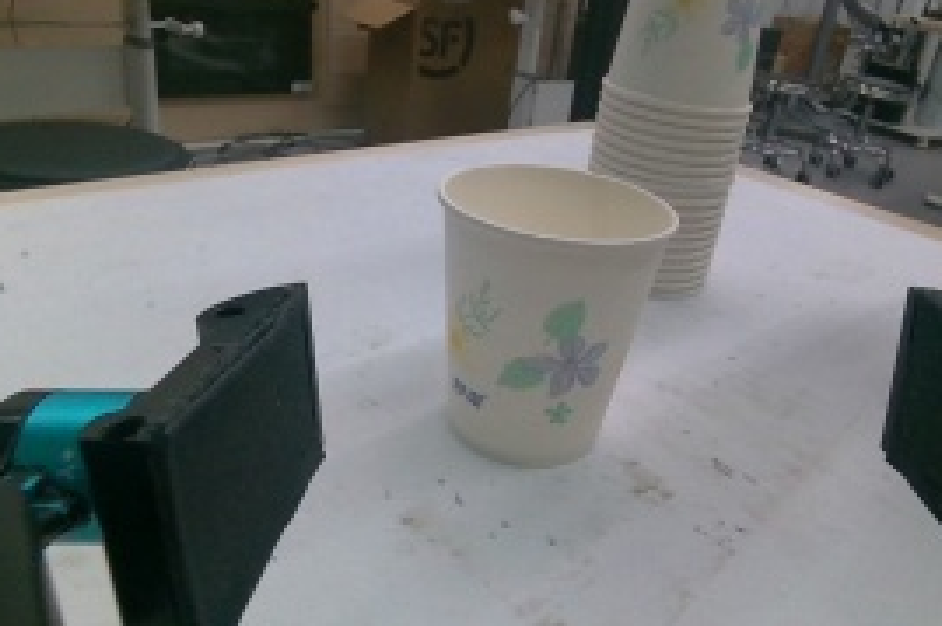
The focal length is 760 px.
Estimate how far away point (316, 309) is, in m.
0.319
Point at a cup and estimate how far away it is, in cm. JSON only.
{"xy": [548, 368], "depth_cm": 22.4}
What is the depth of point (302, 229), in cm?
39.2
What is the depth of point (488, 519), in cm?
22.0
